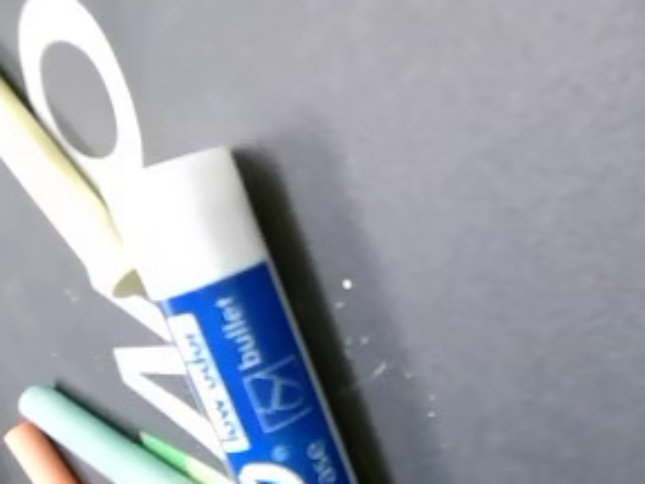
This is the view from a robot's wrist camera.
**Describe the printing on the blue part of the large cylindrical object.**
It has white lettering, including the word "bullet", and a white outlined symbol.

**Find the depth of pixel (139,287). [mm]**
Pixel (139,287) sits about 155 millimetres away.

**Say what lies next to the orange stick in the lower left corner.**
A pale teal stick lies next to the orange one.

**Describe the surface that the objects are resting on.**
The objects are resting on a plain, dark grey surface.

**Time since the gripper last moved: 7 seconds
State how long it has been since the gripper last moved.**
7 seconds

**What depth does the camera see pixel (637,355) at? [mm]**
I'd say 79 millimetres.

**Report the depth value at the marker @ (272,433). [mm]**
About 114 millimetres from the camera.

